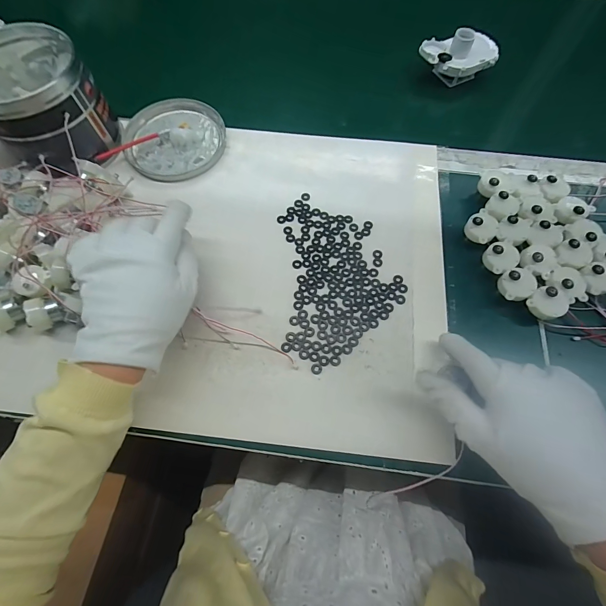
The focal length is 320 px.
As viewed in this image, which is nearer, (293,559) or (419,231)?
(293,559)

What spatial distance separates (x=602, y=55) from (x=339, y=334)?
2.547 feet

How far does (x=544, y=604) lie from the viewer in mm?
339

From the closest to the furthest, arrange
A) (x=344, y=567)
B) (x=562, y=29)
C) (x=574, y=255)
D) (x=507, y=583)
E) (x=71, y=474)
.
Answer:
(x=71, y=474), (x=344, y=567), (x=574, y=255), (x=507, y=583), (x=562, y=29)

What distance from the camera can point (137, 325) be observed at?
0.812ft

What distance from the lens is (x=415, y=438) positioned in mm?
288

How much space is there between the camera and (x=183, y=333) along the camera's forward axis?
0.317 metres

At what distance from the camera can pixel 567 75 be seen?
2.113 feet

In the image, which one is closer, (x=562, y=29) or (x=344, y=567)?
(x=344, y=567)

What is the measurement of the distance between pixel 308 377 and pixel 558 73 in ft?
2.744

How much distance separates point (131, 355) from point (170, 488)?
0.533 m

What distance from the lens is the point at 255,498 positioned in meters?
0.383

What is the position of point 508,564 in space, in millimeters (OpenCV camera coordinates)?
(248, 315, 380)

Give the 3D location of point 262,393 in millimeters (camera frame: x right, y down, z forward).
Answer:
(-39, 86, 299)

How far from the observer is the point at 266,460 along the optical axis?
1.373ft

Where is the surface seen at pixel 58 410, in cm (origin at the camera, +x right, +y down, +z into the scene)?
(-17.4, 7.7, 22.5)

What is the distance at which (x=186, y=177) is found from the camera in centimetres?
39.5

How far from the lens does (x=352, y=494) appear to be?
0.352m

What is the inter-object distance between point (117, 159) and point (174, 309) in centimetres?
26.5

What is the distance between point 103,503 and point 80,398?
1.106 ft

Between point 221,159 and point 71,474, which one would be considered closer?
point 71,474

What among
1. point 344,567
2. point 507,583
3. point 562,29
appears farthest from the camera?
point 562,29

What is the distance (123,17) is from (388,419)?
5.305ft
